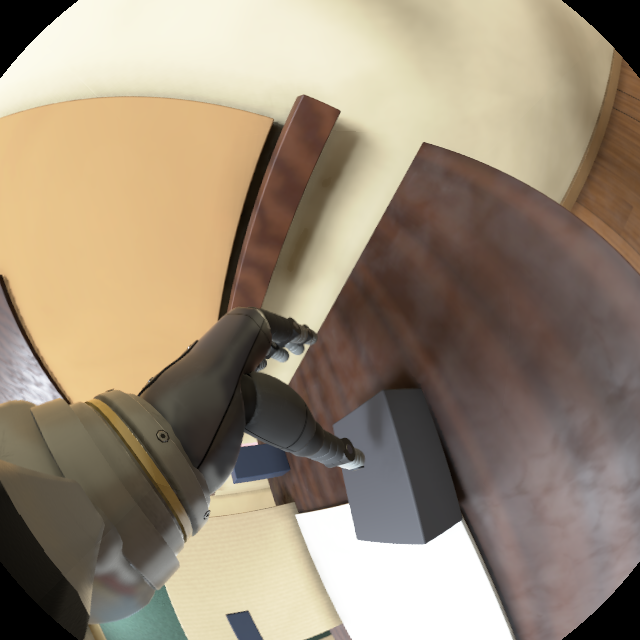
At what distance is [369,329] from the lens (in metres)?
0.275

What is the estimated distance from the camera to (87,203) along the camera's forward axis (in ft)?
0.460

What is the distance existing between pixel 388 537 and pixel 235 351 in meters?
0.186

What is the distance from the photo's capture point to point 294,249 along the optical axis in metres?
0.316

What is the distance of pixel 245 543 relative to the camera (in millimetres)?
314

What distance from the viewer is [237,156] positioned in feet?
0.595

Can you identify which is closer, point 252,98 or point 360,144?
point 252,98

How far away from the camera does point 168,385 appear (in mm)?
68

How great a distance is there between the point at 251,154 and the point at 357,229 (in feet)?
0.608

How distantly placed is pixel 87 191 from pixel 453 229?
352 millimetres

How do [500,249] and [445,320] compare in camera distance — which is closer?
[500,249]

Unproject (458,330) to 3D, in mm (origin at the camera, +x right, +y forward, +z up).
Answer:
(115, 178, -9)

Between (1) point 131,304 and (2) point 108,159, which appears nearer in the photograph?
(2) point 108,159

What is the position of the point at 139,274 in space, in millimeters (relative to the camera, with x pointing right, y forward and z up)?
(-210, 223, 53)

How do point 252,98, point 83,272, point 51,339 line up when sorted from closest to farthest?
1. point 252,98
2. point 83,272
3. point 51,339

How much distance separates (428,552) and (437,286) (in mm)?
268

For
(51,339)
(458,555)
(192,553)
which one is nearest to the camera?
(458,555)

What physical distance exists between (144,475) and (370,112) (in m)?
0.340

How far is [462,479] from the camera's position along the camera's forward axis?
0.495 ft

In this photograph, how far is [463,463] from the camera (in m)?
0.154

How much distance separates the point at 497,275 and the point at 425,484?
0.543 ft

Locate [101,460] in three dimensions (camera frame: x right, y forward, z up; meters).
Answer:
(-0.048, 0.031, -0.031)

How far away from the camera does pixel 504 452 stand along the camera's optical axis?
126 mm
